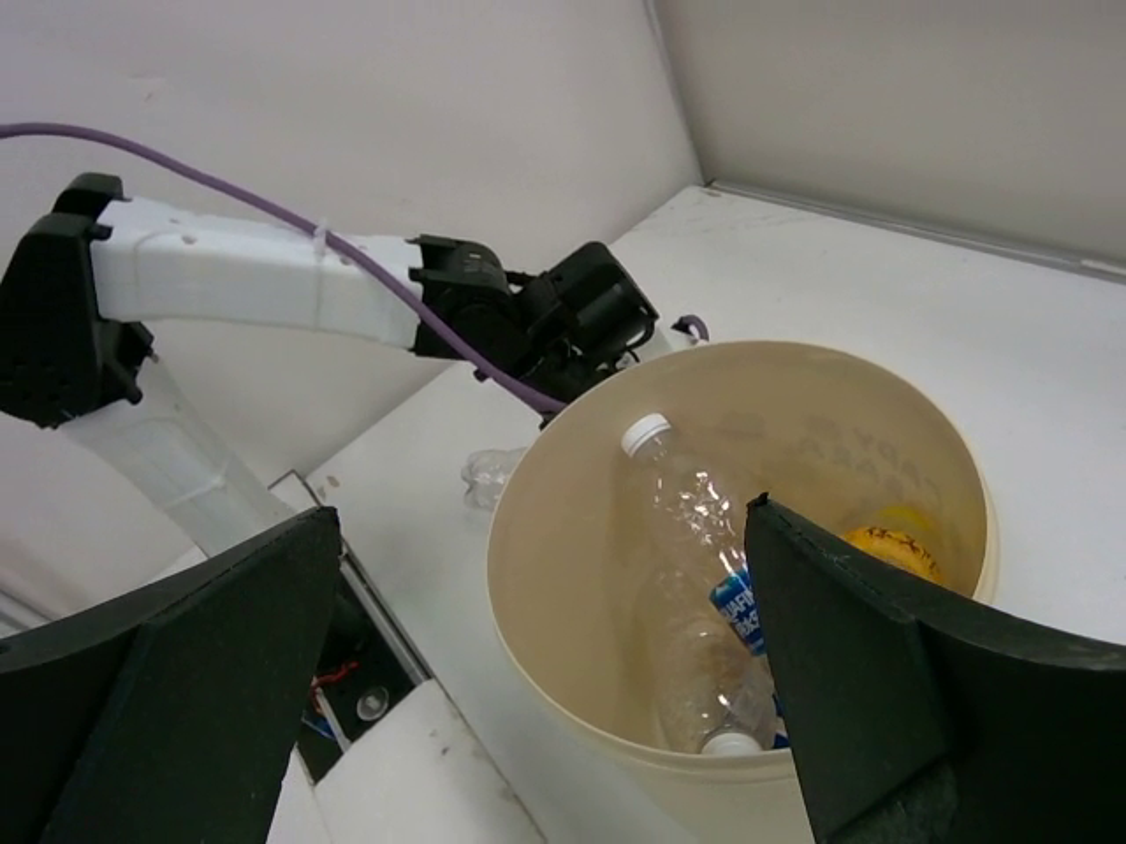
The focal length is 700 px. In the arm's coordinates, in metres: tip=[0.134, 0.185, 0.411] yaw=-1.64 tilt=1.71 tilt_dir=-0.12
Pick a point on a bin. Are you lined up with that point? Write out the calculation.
Bin: at (563, 582)
Spot straight below the gripper: below the picture
Error right in the picture ≈ -0.071 m
Error up in the picture ≈ 0.143 m
Picture right, in the arm's axes = (cos(yaw), sin(yaw)) = (cos(-1.64), sin(-1.64)) = (-0.069, -0.998)
Picture up, in the arm's axes = (-sin(yaw), cos(yaw)) = (0.998, -0.069)
Move = error right · picture right + error up · picture up = -0.071 · (-0.069, -0.998) + 0.143 · (0.998, -0.069) = (0.148, 0.061) m
New position = tip + move = (0.134, 0.185) + (0.148, 0.061) = (0.282, 0.246) m
Length of the move = √(0.148² + 0.061²) = 0.160 m
Lined up (within 0.02 m)? 0.160 ≥ 0.02, so no
